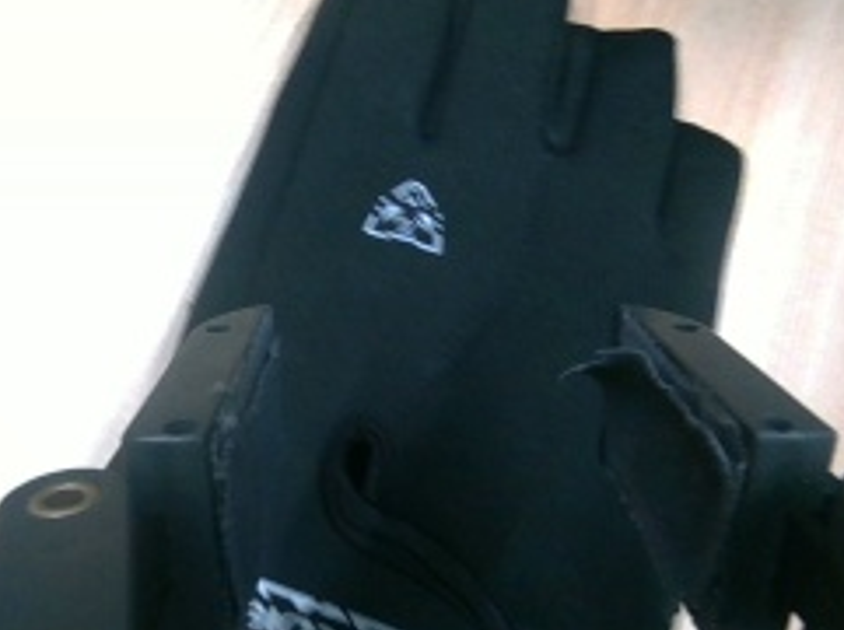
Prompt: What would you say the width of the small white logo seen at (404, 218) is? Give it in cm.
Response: About 1.5 cm

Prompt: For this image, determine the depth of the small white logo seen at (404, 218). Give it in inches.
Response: About 6.3 in

